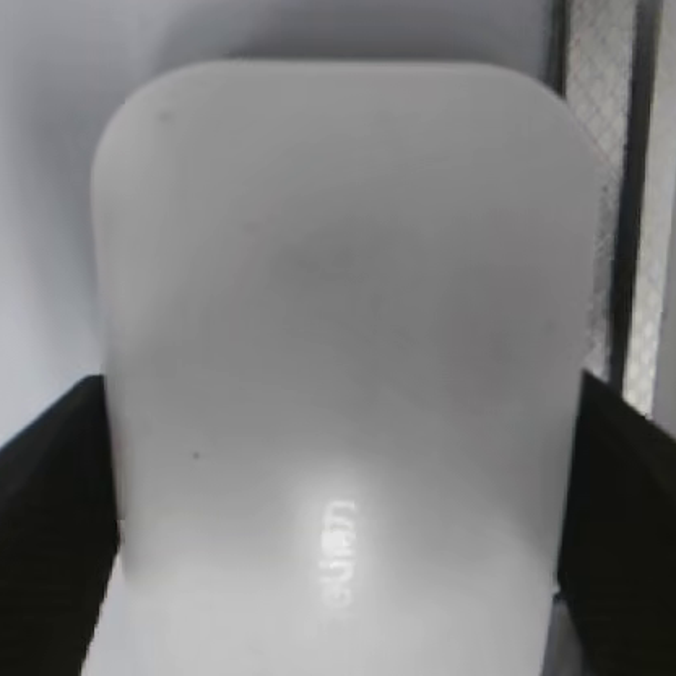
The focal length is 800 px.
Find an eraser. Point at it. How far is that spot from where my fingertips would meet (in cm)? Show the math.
Where the fingertips would meet: at (329, 423), depth ~ 12.1 cm
Eraser: at (333, 301), depth ~ 9.8 cm
Ahead = object depth - fingertip depth = 9.8 - 12.1 = -2.3 cm
Right of the fingertips ~ 0.1 cm
Down from the fingertips ~ -2.0 cm
Straight-line distance = sqrt(ahead**2 + right**2 + down**2) = sqrt((-2.3)**2 + 0.1**2 + (-2.0)**2) = 3.0 cm
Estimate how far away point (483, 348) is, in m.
0.100
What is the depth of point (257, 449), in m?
0.103
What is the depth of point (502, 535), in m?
0.107
